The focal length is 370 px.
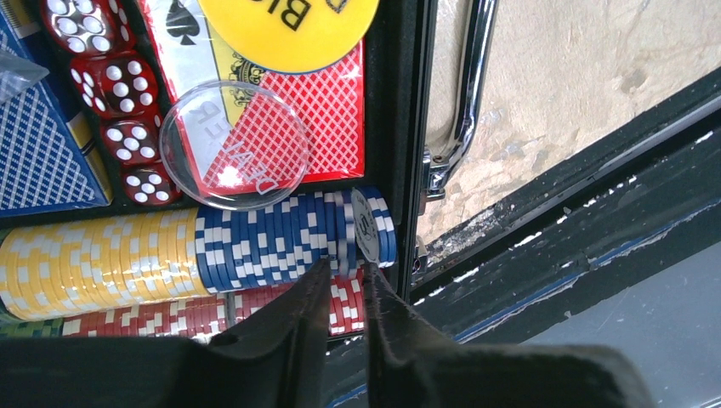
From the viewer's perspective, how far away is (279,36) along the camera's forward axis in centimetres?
10.3

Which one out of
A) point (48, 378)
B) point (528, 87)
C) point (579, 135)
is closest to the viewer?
point (48, 378)

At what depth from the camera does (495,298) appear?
26.3 centimetres

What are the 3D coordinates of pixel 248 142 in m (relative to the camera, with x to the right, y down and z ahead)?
(-0.041, -0.023, 0.128)

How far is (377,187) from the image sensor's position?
0.15m

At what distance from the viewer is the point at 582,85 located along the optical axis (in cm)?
17.8

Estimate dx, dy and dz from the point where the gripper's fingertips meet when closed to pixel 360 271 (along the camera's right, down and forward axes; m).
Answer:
(0.005, 0.006, 0.026)

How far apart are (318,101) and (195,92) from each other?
0.129 feet

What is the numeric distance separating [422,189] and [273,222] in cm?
6.2

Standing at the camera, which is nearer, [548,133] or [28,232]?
[28,232]

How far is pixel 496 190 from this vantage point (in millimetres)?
208

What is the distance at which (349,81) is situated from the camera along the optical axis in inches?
4.94

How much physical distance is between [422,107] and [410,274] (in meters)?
0.09

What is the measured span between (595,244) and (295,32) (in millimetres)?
241

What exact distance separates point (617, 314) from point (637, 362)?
0.12m

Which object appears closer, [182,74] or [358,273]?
[182,74]

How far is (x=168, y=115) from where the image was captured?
11.7 cm

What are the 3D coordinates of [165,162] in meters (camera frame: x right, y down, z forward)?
(-0.069, -0.015, 0.125)

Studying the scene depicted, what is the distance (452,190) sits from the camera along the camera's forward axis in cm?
20.2

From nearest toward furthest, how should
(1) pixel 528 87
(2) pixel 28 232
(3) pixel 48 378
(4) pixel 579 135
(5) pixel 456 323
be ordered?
(3) pixel 48 378 → (2) pixel 28 232 → (1) pixel 528 87 → (4) pixel 579 135 → (5) pixel 456 323

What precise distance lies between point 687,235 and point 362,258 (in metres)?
0.25

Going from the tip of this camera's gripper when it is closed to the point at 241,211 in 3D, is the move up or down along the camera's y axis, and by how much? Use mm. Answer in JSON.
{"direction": "up", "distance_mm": 23}

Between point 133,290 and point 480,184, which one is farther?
point 480,184

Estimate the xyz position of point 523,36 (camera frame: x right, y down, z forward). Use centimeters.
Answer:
(6.8, -7.4, 15.7)

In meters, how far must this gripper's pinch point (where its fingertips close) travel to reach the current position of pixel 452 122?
0.09

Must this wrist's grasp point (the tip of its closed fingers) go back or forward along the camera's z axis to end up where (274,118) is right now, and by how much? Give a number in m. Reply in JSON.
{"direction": "back", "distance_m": 0.023}

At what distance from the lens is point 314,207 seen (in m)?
0.15
